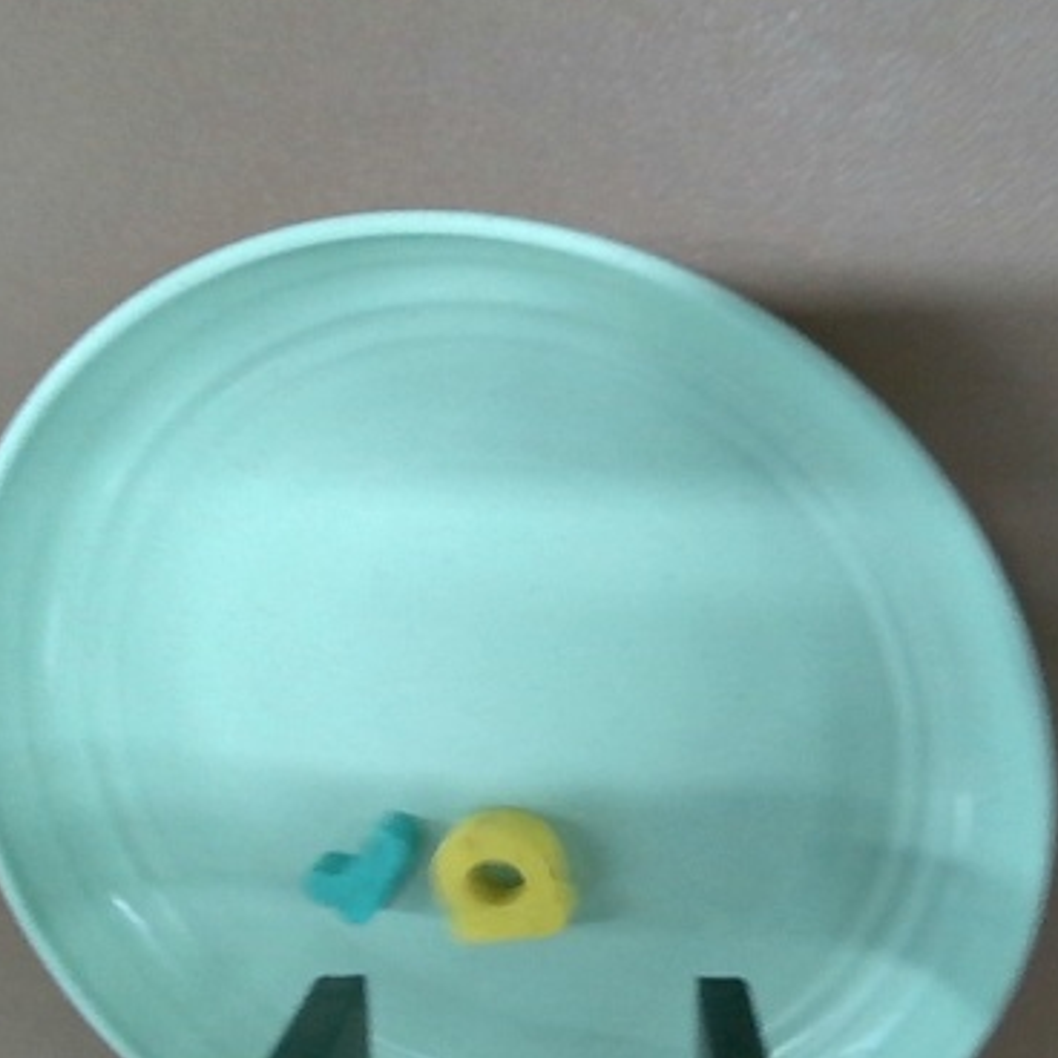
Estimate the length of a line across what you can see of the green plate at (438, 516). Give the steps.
Physical size ~ 19.4 cm
Edges: (8, 430), (996, 1019)
Size in the image = sqrt((996 - 8)**2 + (1019 - 430)**2) = 1150 px
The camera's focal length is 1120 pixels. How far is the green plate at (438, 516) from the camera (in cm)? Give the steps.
Depth = focal length * physical size / size in the image = 1120 * 19.4 / 1150 = 18.9 cm
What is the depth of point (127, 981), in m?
0.227
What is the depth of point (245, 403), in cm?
19.5
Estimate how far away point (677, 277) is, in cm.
15.9
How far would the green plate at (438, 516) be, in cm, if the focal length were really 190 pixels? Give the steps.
Depth = focal length * physical size / size in the image = 190 * 19.4 / 1150 = 3.2 cm
